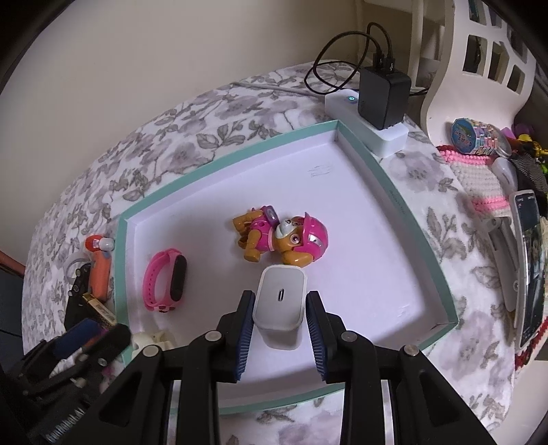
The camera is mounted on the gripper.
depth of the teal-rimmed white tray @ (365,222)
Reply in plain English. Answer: The teal-rimmed white tray @ (365,222) appears at a camera distance of 180mm.
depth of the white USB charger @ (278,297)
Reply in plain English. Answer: The white USB charger @ (278,297) appears at a camera distance of 115mm.
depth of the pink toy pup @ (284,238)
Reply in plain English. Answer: The pink toy pup @ (284,238) appears at a camera distance of 153mm.
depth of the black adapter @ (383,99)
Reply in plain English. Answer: The black adapter @ (383,99) appears at a camera distance of 150mm.
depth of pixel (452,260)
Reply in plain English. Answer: Pixel (452,260) appears at a camera distance of 150mm.
